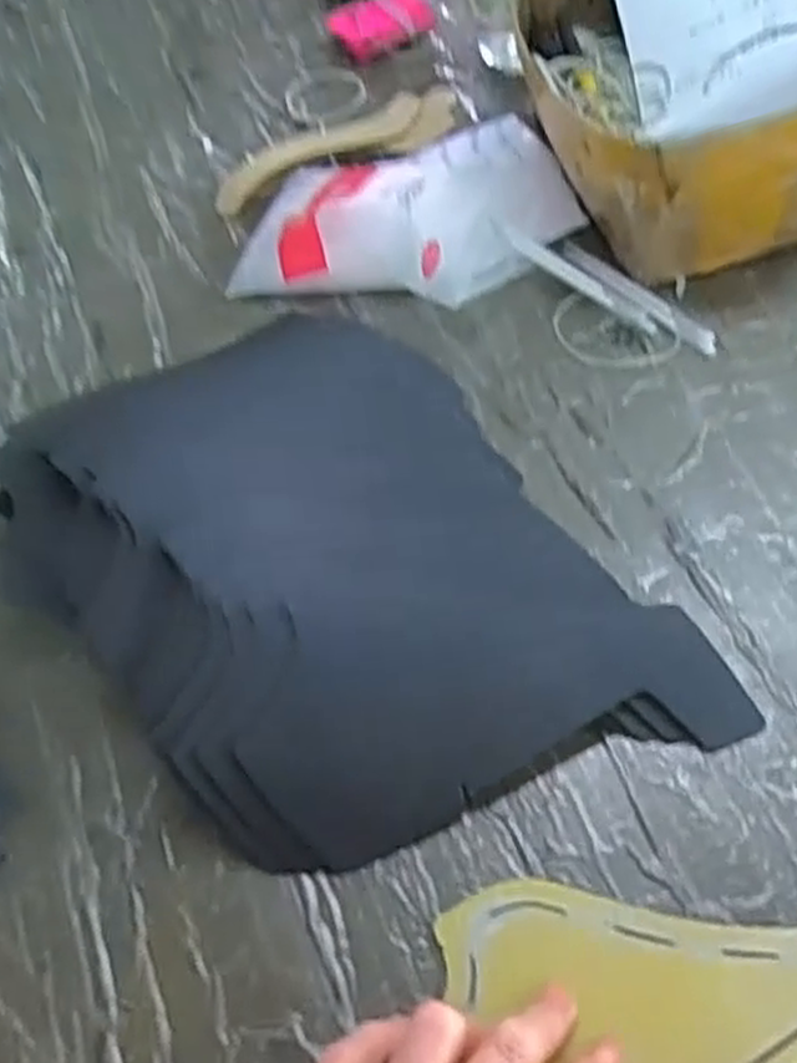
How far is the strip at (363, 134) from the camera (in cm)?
62.9
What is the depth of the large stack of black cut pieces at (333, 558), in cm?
42.3
